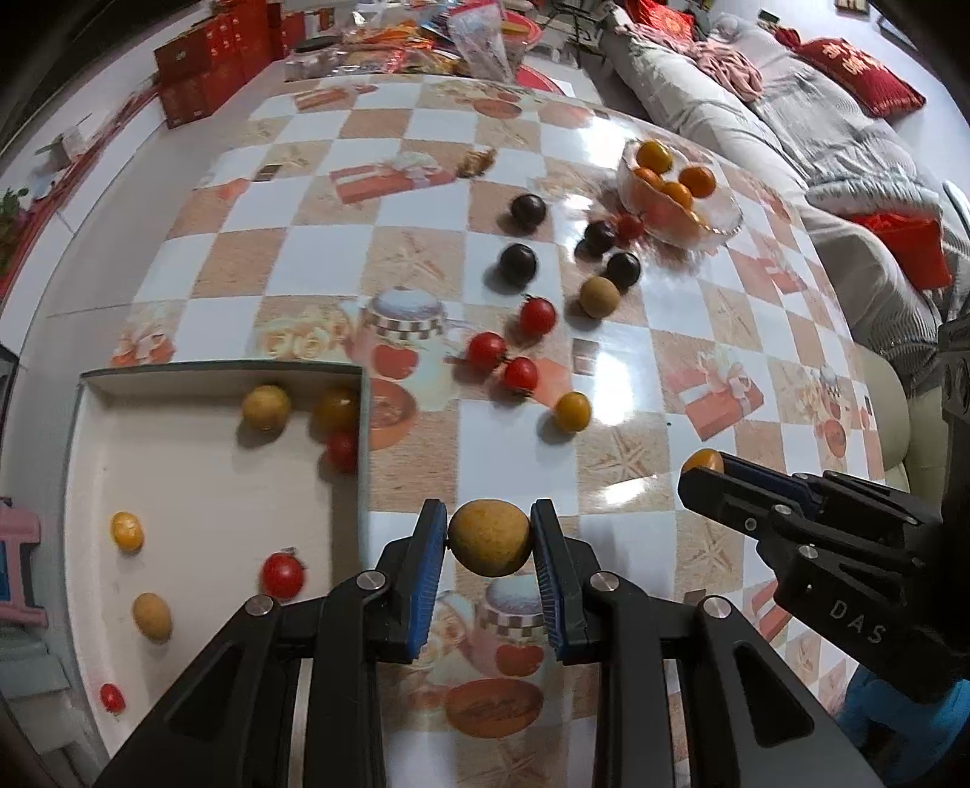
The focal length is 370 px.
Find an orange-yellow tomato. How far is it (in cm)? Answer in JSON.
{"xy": [571, 411], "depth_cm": 19.5}
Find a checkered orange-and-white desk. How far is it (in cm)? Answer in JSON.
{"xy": [316, 242], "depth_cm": 22.2}
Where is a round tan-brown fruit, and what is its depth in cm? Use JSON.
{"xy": [490, 537], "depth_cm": 10.6}
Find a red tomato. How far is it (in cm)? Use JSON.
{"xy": [629, 225], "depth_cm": 25.6}
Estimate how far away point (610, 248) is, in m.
0.25
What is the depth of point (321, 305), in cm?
20.9
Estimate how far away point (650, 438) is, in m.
0.22
